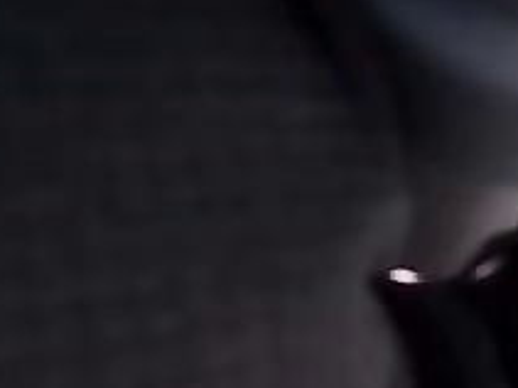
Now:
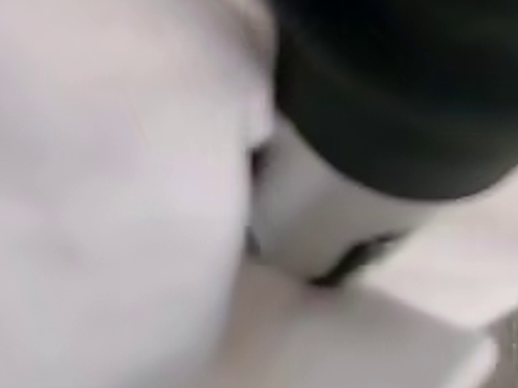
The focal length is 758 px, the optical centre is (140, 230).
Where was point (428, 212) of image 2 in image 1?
moved
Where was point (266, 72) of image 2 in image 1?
moved
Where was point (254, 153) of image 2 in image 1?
moved
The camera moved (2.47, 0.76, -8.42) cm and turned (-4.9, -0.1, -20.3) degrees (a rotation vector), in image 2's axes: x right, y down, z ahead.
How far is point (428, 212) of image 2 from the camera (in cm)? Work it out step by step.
In image 1: it moved, so can't triangulate
Depth ≈ 7.8 cm
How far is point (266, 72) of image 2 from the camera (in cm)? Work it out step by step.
In image 1: it moved, so can't triangulate
Depth ≈ 7.3 cm
